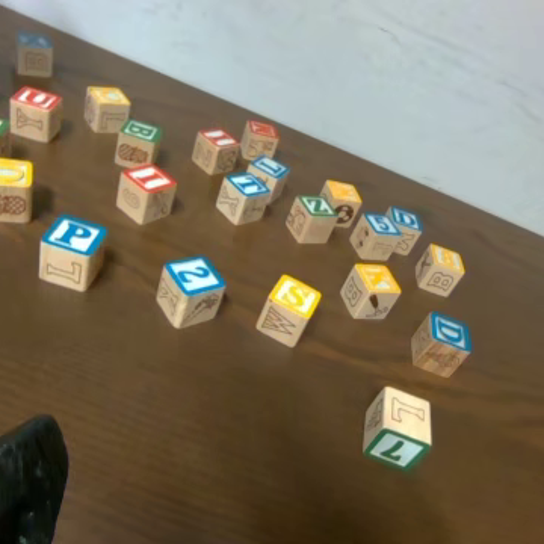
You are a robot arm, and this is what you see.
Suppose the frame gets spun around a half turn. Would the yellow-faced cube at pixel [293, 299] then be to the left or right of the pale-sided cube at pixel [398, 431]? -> right
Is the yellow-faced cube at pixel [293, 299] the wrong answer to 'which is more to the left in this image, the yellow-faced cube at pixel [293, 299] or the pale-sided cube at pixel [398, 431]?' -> no
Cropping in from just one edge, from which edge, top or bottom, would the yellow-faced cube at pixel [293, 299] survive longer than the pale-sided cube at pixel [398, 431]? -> bottom
